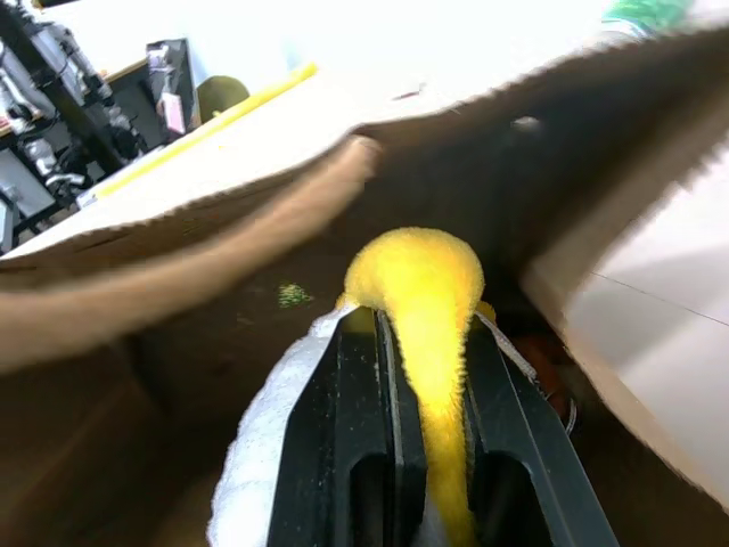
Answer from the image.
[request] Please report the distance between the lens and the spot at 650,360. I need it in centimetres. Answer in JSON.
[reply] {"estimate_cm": 16.8}
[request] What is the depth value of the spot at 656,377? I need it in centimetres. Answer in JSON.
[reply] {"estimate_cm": 16.1}
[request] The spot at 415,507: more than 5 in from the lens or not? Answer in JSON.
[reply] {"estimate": false}
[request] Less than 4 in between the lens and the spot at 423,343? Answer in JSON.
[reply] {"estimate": true}
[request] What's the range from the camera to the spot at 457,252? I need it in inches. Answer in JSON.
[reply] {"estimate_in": 3.2}
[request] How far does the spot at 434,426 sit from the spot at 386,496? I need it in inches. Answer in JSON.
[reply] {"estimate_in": 0.4}
